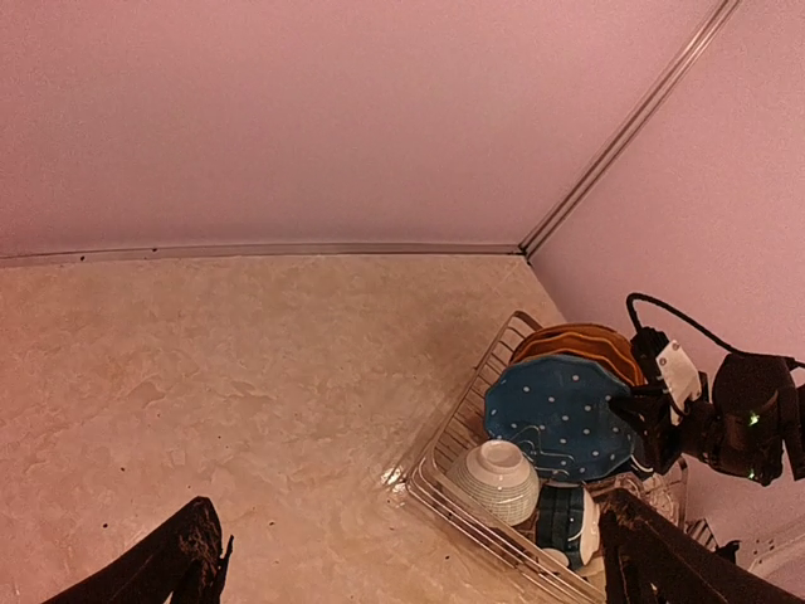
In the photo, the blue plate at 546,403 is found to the right of the gripper.
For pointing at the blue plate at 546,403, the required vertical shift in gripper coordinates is down.
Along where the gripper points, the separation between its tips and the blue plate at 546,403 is 0.336 m.
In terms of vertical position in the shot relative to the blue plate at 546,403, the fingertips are further down.
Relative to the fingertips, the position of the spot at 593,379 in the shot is higher.
